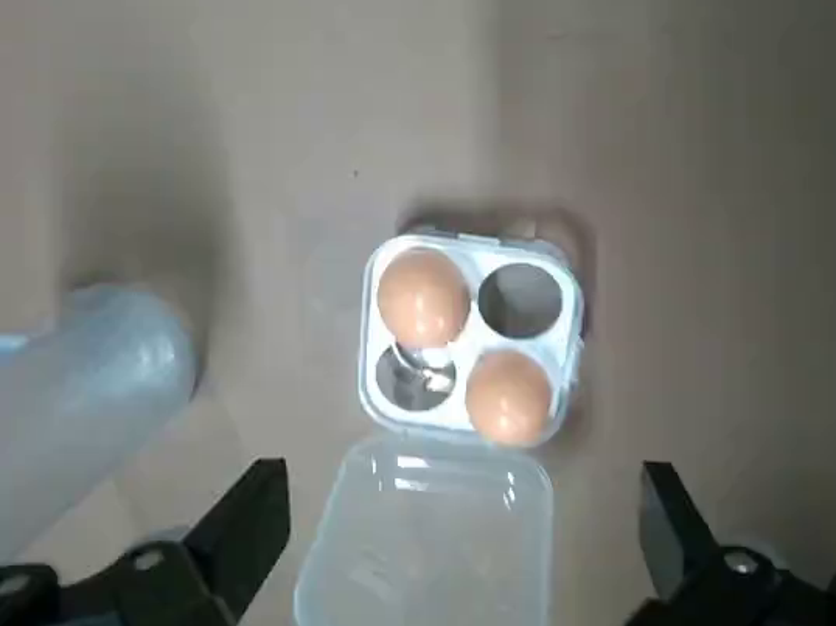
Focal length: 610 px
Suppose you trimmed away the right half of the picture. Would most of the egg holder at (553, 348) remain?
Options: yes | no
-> no
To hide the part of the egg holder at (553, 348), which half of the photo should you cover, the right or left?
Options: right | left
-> right
